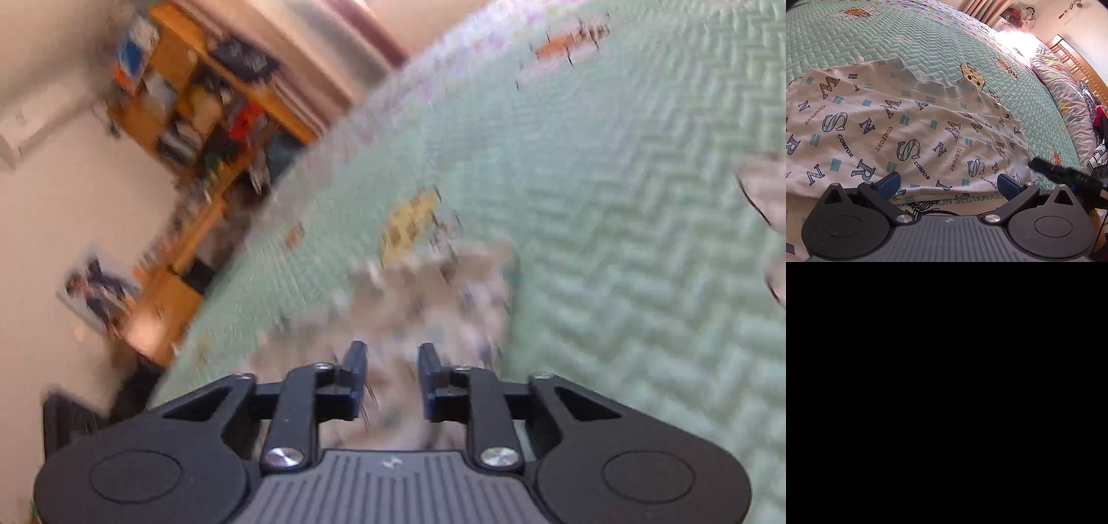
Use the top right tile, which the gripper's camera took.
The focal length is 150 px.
the bed at (x=926, y=40) z-depth (cm) = 32.1
the letter-print shirt at (x=906, y=129) depth (from camera) (cm) = 16.6
front-most of the surface at (x=955, y=155), the surface at (x=1027, y=166) = surface at (x=955, y=155)
the surface at (x=1052, y=38) distance from viewpoint (cm) = 115.1
proximity winner the surface at (x=1014, y=192) vs the surface at (x=937, y=126) = surface at (x=1014, y=192)
the surface at (x=873, y=226) depth from viewpoint (cm) = 5.0
dist the letter-print shirt at (x=906, y=129) to the bed at (x=926, y=40) (cm) = 28.5
the surface at (x=942, y=47) depth estimate (cm) = 33.3
